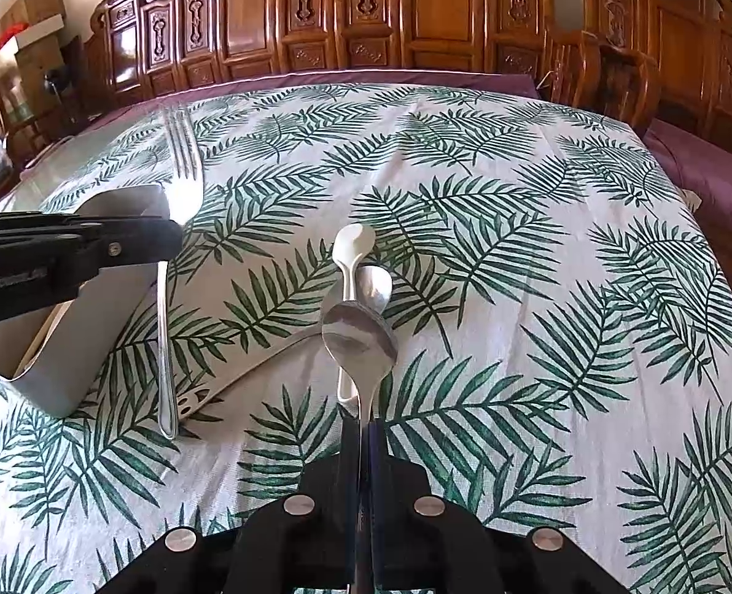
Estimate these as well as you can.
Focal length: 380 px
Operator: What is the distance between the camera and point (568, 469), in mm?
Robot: 160 mm
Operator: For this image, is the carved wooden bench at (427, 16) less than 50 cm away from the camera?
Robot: no
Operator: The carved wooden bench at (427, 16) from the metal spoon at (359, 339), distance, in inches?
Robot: 49.3 in
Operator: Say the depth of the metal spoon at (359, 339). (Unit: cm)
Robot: 14.6 cm
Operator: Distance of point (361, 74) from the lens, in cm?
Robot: 102.6 cm
